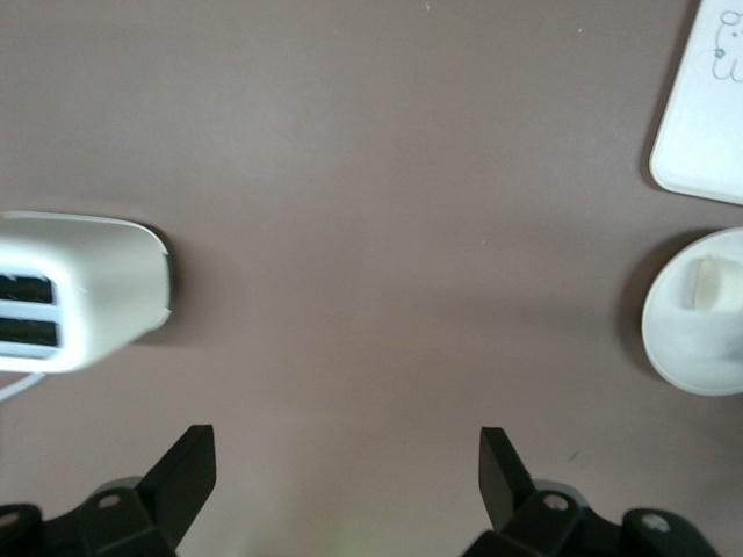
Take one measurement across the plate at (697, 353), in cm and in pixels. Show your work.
Real size ≈ 18.2 cm
Edges: (692, 244), (692, 392)
Size in the image = 392 − 244 = 148 px
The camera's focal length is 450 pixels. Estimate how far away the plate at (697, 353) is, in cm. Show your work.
Depth = focal length × real size / size in the image = 450 × 18.2 / 148 = 55.3 cm
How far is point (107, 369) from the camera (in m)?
0.594
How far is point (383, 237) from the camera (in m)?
0.536
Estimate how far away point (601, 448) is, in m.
0.589
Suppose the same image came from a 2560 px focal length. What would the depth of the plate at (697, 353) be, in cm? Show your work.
Depth = focal length × real size / size in the image = 2560 × 18.2 / 148 = 314.8 cm
